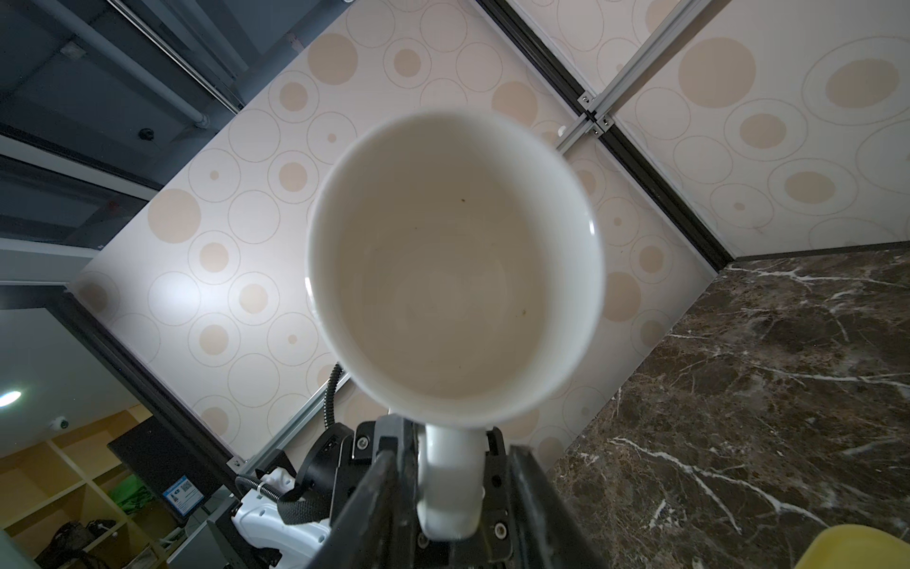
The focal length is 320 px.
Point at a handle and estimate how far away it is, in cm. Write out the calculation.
Position in the image: (450, 449)
Edge pixels: (418, 482), (482, 484)
Size in pixels = sqrt((482 - 418)^2 + (484 - 482)^2) = 64 px
True size ≈ 1.9 cm
Depth = focal length * true size / size in pixels = 320 * 1.9 / 64 = 9.5 cm
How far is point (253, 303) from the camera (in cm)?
66.0
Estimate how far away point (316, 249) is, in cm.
8.1
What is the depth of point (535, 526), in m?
0.065
